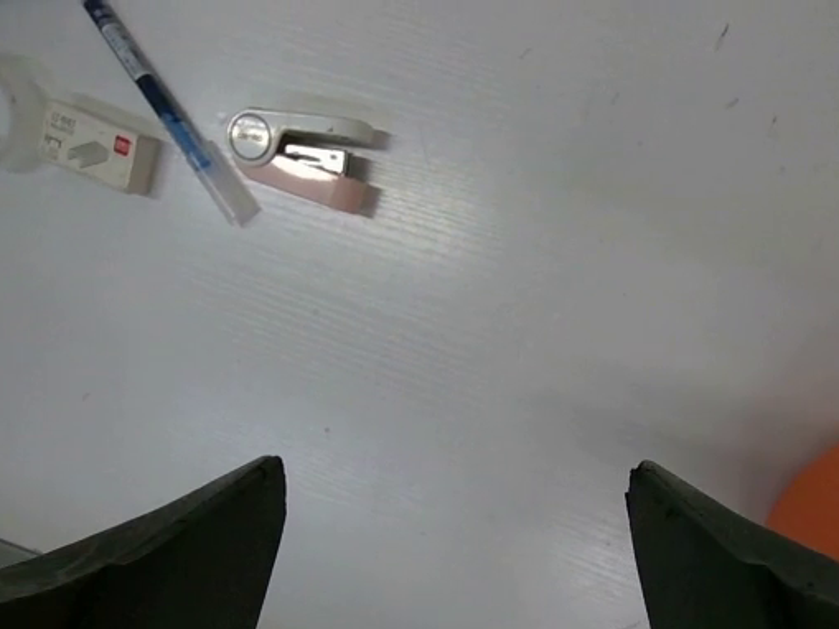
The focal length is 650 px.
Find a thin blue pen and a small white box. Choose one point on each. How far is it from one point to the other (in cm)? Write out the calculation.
Thin blue pen: pixel (231, 196), depth ≈ 33.0 cm
Small white box: pixel (81, 140), depth ≈ 32.3 cm
Gap across the image ≈ 7.8 cm
Depth gap = 33.0 - 32.3 = 0.7 cm
Total distance = √(gap across the image² + depth gap²) = √(7.8² + 0.7²) = 7.8 cm
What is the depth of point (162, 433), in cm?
36.4
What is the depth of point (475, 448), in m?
0.336
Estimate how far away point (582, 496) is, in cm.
33.1
